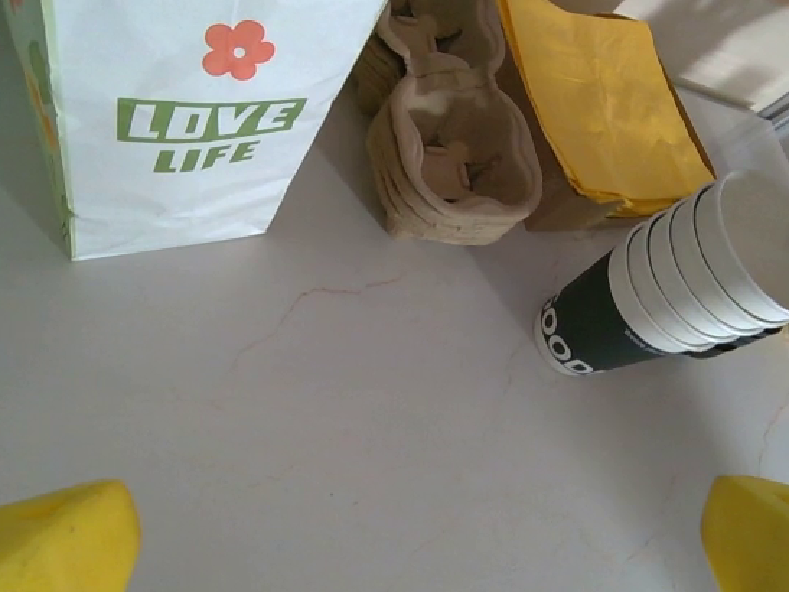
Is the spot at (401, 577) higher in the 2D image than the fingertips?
No
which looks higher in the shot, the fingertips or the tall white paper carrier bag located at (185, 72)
The tall white paper carrier bag located at (185, 72)
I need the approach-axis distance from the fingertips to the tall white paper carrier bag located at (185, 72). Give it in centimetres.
14.6
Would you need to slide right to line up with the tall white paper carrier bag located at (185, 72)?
No
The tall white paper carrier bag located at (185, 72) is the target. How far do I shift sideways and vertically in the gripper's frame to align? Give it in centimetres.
8.2 left, 5.7 up
